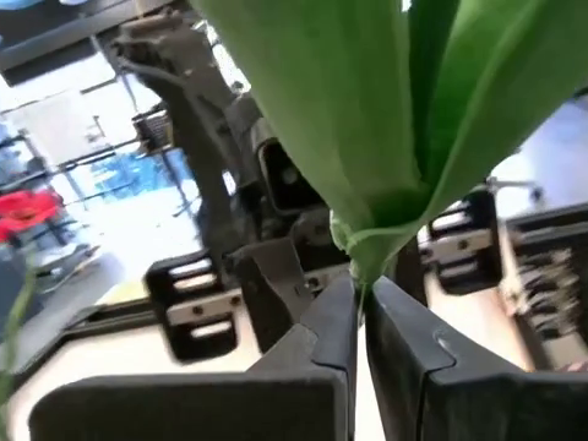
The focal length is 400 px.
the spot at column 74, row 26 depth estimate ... 13.8 feet
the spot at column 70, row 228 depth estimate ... 14.2 feet
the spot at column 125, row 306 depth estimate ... 2.5 feet
